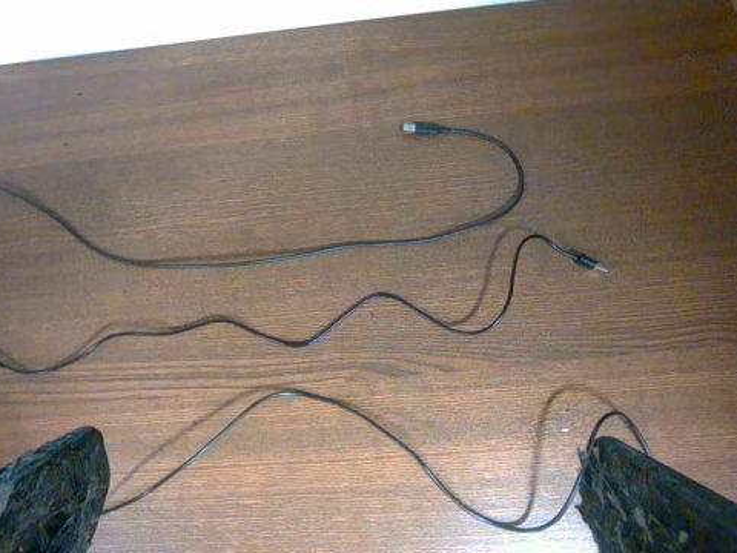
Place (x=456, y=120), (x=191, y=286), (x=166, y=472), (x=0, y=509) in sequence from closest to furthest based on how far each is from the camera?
(x=0, y=509)
(x=166, y=472)
(x=191, y=286)
(x=456, y=120)

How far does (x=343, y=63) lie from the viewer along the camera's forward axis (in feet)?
1.908

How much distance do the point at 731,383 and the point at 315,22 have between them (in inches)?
22.96

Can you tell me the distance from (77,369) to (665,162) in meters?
0.647

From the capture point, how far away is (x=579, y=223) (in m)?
0.518

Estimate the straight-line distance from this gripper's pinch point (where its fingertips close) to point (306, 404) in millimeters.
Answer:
395

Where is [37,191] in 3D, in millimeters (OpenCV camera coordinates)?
(-376, -97, 549)

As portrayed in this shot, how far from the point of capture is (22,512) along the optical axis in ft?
0.226

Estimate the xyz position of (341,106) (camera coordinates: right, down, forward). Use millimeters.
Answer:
(-31, -193, 566)

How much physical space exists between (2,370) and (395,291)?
1.349ft

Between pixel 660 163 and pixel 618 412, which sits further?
pixel 660 163

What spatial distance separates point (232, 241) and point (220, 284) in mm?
48

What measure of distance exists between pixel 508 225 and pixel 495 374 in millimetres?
153

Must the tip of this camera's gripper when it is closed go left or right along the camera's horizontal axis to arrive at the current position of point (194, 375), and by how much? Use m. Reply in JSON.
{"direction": "left", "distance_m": 0.169}

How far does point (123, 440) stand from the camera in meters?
0.472

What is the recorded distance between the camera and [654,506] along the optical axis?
75 millimetres

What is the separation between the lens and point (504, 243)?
1.689ft

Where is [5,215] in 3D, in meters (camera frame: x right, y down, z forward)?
(-0.409, -0.068, 0.542)

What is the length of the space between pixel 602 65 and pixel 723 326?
1.011ft

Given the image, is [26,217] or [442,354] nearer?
[442,354]

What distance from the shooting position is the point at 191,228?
53.0 centimetres

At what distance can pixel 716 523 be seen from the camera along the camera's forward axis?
64 mm

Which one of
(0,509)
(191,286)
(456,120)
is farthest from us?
(456,120)

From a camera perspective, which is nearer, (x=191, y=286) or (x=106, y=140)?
(x=191, y=286)

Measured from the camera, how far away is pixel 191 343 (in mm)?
496

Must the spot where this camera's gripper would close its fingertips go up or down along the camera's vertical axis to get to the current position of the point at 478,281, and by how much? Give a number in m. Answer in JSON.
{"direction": "up", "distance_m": 0.029}

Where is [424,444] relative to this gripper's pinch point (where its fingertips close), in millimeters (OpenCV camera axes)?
(55, 121, 369)
